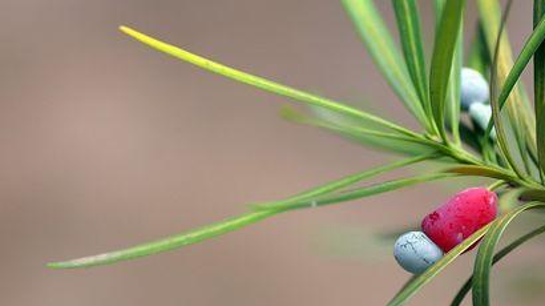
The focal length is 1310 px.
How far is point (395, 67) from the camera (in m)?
0.24
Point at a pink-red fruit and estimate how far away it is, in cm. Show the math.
Location: (460, 217)
Endpoints: (430, 237), (495, 194)
Apparent span = sqrt((495 - 430)^2 + (237 - 194)^2) = 78 px
Physical span: about 1.2 cm
Distance = focal length * physical span / apparent span = 1310 * 1.2 / 78 = 20.2 cm
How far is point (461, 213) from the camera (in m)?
0.21
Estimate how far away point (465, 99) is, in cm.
24.7
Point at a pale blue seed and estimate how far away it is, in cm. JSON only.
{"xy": [416, 252], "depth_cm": 21.0}
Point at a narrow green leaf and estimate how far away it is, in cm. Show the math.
Location: (243, 221)
Endpoints: (48, 265), (447, 173)
Apparent span = sqrt((447 - 48)^2 + (265 - 173)^2) = 409 px
Physical span: about 6.4 cm
Distance = focal length * physical span / apparent span = 1310 * 6.4 / 409 = 20.5 cm
